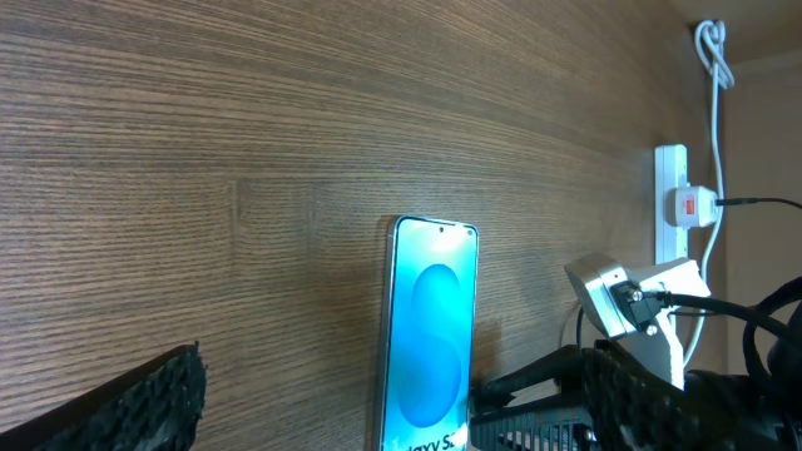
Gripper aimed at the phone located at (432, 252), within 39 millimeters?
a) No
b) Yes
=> a
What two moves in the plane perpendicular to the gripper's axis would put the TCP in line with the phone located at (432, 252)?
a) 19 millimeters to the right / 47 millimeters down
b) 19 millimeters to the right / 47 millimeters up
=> a
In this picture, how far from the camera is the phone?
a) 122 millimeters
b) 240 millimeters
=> b
